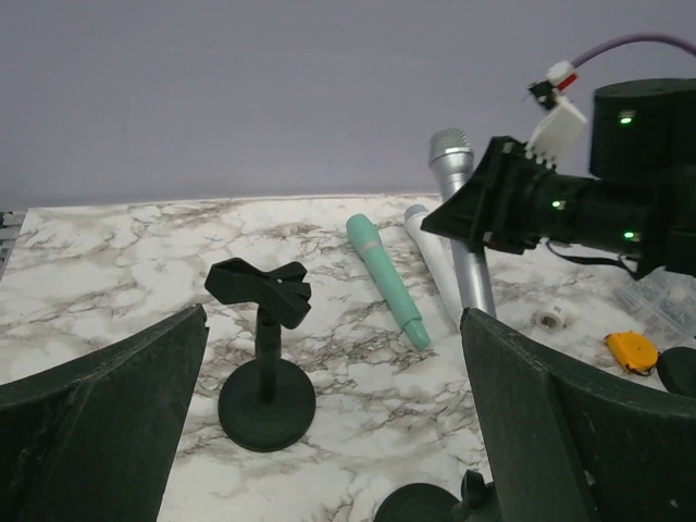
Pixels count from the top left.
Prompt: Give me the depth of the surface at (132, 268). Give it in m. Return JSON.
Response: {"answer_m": 0.589}

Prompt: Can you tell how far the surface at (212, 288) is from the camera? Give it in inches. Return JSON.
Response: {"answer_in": 12.7}

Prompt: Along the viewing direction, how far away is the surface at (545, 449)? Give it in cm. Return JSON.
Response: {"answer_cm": 8.6}

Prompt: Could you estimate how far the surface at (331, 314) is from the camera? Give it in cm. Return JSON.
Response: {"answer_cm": 58.8}

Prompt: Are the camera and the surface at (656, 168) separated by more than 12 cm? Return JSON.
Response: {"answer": true}

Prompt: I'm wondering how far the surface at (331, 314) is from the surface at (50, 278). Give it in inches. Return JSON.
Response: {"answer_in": 14.7}

